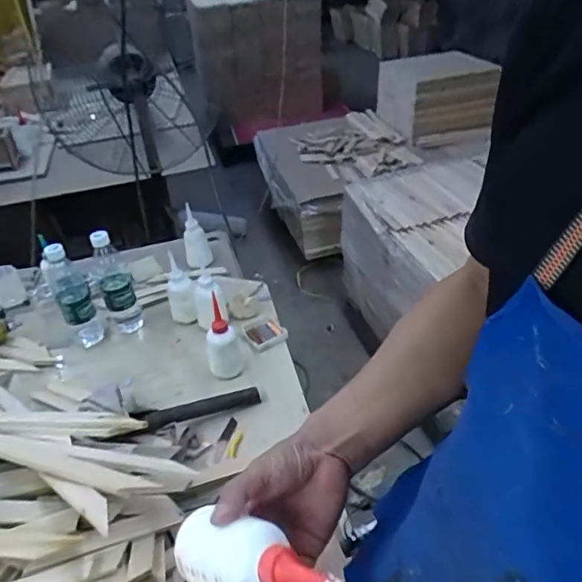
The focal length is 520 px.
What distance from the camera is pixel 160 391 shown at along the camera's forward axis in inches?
37.26

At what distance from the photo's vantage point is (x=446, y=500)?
33.2cm

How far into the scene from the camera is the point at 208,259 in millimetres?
1423

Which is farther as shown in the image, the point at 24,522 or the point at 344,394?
the point at 24,522

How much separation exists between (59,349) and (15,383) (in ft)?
0.336

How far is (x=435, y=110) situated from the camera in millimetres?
2365

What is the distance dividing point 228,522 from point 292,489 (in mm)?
71

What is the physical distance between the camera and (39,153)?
98.57 inches

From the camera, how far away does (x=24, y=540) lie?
577 millimetres

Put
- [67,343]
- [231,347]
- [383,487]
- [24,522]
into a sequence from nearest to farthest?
[24,522]
[383,487]
[231,347]
[67,343]

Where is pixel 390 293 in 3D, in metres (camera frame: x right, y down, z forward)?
(0.316, 0.008, 1.659)

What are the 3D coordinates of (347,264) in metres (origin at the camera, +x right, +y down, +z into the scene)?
(0.217, -0.102, 2.020)

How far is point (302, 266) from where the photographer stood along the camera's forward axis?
2.333 m

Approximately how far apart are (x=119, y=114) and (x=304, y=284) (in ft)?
3.328

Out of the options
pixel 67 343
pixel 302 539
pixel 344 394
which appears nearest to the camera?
pixel 302 539

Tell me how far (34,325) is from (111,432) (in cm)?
54.0

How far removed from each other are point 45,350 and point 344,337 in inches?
47.25

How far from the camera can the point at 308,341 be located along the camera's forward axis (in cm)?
195.9

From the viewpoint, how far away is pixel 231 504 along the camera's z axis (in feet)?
1.353

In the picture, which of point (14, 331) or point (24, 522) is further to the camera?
point (14, 331)

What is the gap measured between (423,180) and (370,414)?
4.972 ft

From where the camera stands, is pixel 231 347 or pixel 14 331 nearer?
pixel 231 347

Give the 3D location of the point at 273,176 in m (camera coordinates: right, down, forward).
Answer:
(-0.076, -0.501, 2.272)
